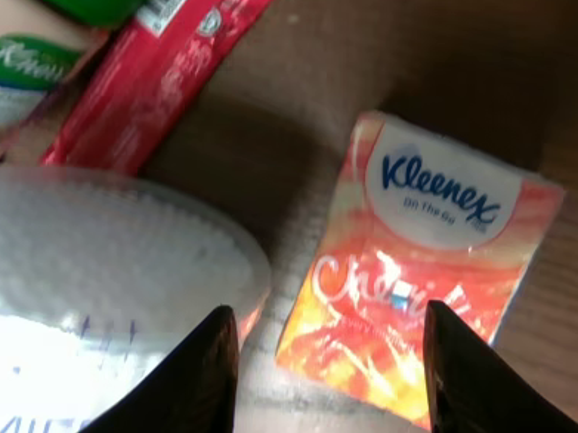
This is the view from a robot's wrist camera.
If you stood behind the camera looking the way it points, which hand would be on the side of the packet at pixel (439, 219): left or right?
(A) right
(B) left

(A) right

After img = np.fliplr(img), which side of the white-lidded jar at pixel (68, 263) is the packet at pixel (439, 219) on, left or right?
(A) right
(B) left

(B) left

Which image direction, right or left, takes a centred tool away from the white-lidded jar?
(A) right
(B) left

(A) right

